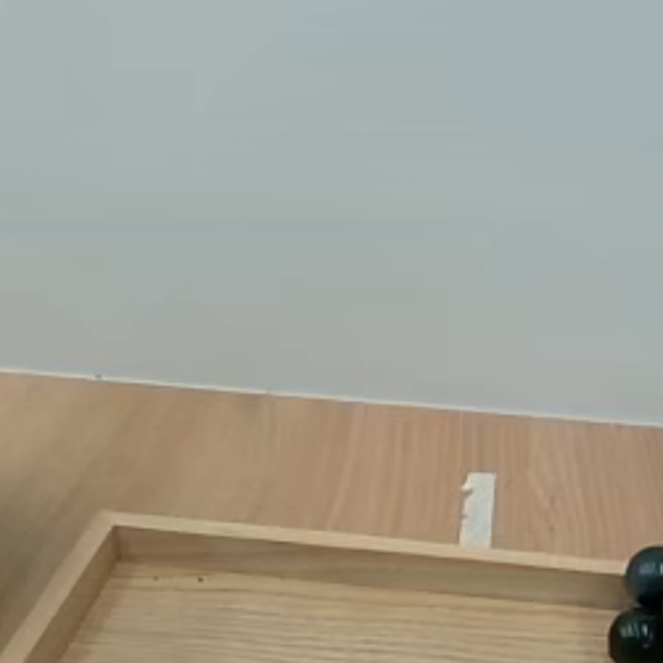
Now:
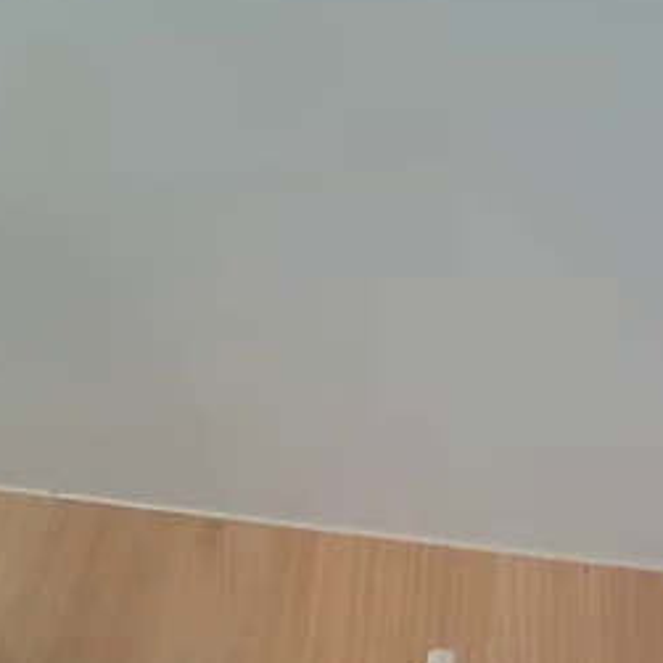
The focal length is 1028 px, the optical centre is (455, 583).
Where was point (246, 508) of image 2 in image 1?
[286, 380]
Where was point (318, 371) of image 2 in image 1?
[362, 192]
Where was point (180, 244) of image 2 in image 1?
[244, 49]
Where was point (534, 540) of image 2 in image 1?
[567, 398]
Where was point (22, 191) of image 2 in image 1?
[108, 1]
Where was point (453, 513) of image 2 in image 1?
[487, 369]
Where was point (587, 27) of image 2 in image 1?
out of view
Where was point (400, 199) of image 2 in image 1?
out of view
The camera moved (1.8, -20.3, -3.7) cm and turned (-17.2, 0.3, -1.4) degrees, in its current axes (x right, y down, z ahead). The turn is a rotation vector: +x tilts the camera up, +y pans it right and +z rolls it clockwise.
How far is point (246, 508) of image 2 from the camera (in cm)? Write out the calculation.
Same point in image 1: (286, 380)
Lens distortion: small
With the camera's turn undone = (286, 380) rotated by (17.2, -0.3, 1.4) degrees = (270, 23)
Parallax in y = 23 − 508 = -485 px
Pixels from centre = 23 − 583 = -560 px
Depth = (focal length × move down − pixels from centre × move ahead) / parallax = (1028 × (-20.3) − (-560) × (-3.7)) / (-485) = (-20868.4 − 2072) / (-485) = -22940.4 / (-485) = 47.3 cm
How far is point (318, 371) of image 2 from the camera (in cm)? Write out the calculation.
Same point in image 1: (362, 192)
Lens distortion: small
With the camera's turn undone = (362, 192) rotated by (17.2, -0.3, 1.4) degrees = (354, -224)
Parallax in y = -224 − 371 = -595 px
Pixels from centre = -224 − 583 = -807 px
Depth = (focal length × move down − pixels from centre × move ahead) / parallax = (1028 × (-20.3) − (-807) × (-3.7)) / (-595) = (-20868.4 − 2985.9) / (-595) = -23854.3 / (-595) = 40.1 cm
